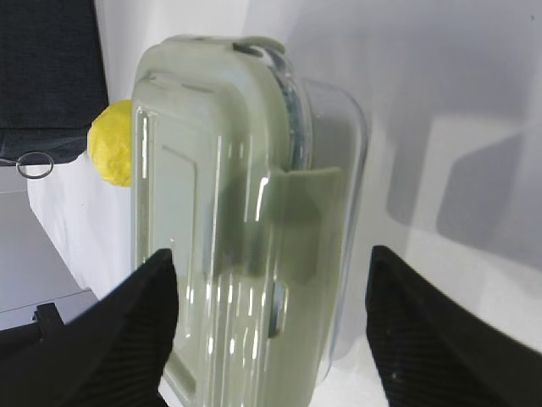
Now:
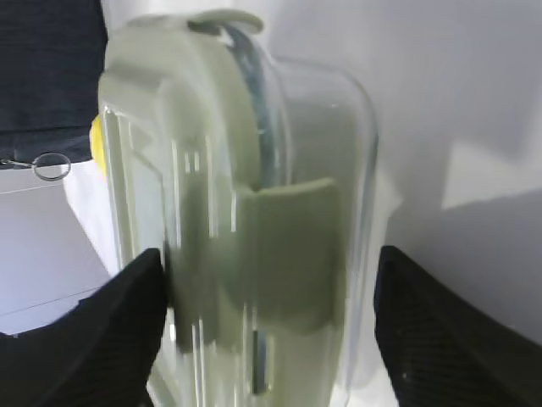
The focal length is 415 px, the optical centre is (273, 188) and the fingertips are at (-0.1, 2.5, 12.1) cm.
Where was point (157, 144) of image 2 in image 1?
[197, 138]
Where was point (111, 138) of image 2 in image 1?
[140, 136]
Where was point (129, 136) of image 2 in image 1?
[160, 133]
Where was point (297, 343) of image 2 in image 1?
[303, 293]
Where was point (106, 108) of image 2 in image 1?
[139, 109]
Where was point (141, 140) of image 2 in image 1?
[176, 136]
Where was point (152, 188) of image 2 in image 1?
[185, 176]
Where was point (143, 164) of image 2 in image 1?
[176, 157]
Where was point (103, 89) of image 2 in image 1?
[141, 93]
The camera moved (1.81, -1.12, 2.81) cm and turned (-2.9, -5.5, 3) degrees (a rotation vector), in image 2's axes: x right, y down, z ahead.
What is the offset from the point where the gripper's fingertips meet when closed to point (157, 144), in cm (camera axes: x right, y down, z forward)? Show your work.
In image 1: (197, 138)
Lens distortion: small
With the camera's turn undone = (197, 138) rotated by (2.9, 5.5, -3) degrees = (234, 120)
Parallax in x = 234 - 157 = 77 px
Pixels from centre = 234 - 273 = -39 px
Depth = (focal length * move right - pixels from centre * move ahead) / parallax = (415 * 1.81 - (-39) * 2.81) / 77 = (751.15 - (-109.59)) / 77 = 860.74 / 77 = 11.2 cm
Right of the camera = (x - centre x) * depth / focal length = (157 - 273) * 11.2 / 415 = -3.1 cm
Down from the camera = (y - centre y) * depth / focal length = (144 - 188) * 11.2 / 415 = -1.2 cm
Offset = (right, down, depth) - fingertips = (-3.1, -1.2, 11.2) - (-0.1, 2.5, 12.1) = (-3.0, -3.7, -0.9) cm
Between the fingers? no
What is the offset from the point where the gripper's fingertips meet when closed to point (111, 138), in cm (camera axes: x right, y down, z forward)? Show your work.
In image 1: (140, 136)
Lens distortion: small
With the camera's turn undone = (140, 136) rotated by (2.9, 5.5, -3) degrees = (179, 122)
Parallax in x = 179 - 111 = 68 px
Pixels from centre = 179 - 273 = -94 px
Depth = (focal length * move right - pixels from centre * move ahead) / parallax = (415 * 1.81 - (-94) * 2.81) / 68 = (751.15 - (-264.14)) / 68 = 1015.29 / 68 = 14.9 cm
Right of the camera = (x - centre x) * depth / focal length = (111 - 273) * 14.9 / 415 = -5.8 cm
Down from the camera = (y - centre y) * depth / focal length = (138 - 188) * 14.9 / 415 = -1.8 cm
Offset = (right, down, depth) - fingertips = (-5.8, -1.8, 14.9) - (-0.1, 2.5, 12.1) = (-5.7, -4.3, 2.8) cm
Between the fingers? no
